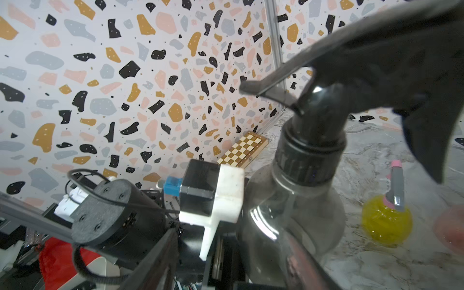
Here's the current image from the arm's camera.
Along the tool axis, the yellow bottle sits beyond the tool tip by 18.6 cm.
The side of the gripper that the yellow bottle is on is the right.
